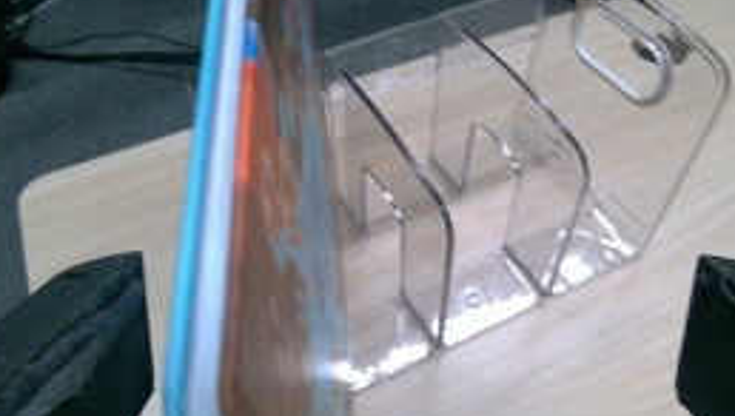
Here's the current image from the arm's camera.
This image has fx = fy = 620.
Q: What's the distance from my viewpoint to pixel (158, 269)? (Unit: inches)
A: 17
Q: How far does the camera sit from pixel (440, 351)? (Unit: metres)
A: 0.37
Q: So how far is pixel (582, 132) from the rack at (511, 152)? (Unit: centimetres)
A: 9
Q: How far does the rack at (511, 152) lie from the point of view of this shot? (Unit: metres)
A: 0.36
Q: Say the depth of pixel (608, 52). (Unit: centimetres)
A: 38
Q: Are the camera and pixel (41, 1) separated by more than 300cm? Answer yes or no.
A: No.
